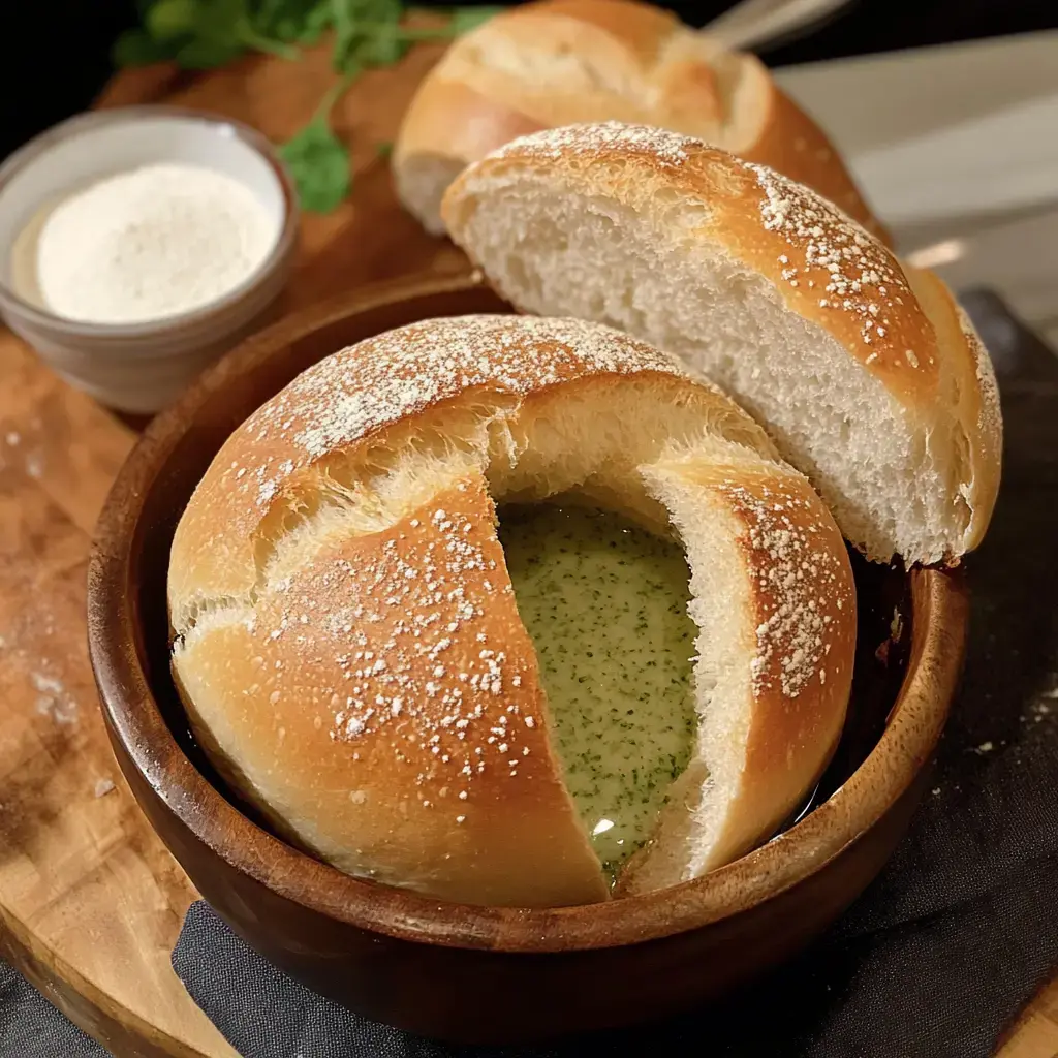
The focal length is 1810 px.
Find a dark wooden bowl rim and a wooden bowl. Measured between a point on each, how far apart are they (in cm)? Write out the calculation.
Dark wooden bowl rim: at (411, 906), depth ≈ 33.0 cm
Wooden bowl: at (463, 939), depth ≈ 32.7 cm
Difference in the image plane ≈ 1.1 cm
Depth difference = 33.0 − 32.7 = 0.3 cm
Distance = √(difference in the image plane² + depth difference²) = √(1.1² + 0.3²) = 1.1 cm
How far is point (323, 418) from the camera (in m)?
0.369
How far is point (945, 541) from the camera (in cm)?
38.3
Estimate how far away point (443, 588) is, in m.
0.342
